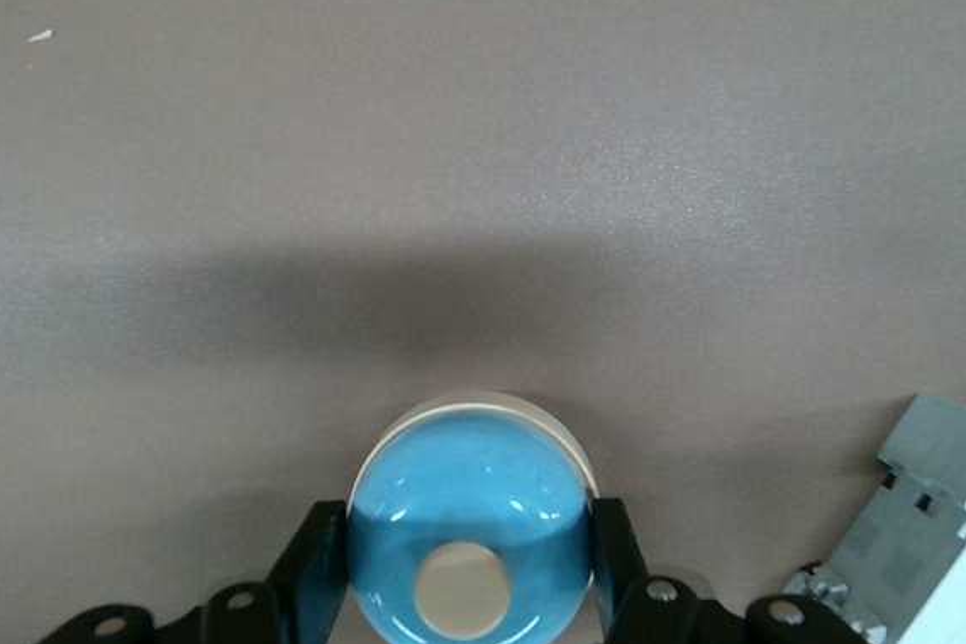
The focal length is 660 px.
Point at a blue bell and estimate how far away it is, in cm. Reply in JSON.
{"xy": [470, 551], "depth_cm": 12.9}
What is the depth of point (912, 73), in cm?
16.2
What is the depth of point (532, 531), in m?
0.14
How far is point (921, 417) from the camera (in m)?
0.16
